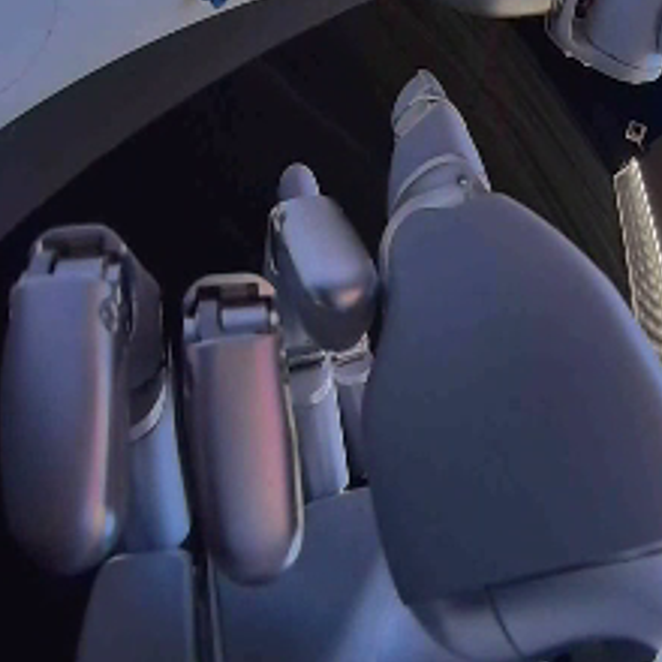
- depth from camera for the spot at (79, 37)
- 17.8 centimetres
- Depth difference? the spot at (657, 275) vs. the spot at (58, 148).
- 138.4 centimetres
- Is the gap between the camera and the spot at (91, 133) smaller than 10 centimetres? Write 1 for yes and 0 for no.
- 0
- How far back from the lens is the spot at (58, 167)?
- 25.5 centimetres
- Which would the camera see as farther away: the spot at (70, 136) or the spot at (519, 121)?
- the spot at (519, 121)
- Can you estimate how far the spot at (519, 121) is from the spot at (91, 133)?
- 190.4 centimetres
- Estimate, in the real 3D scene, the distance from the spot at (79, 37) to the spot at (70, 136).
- 8.4 centimetres
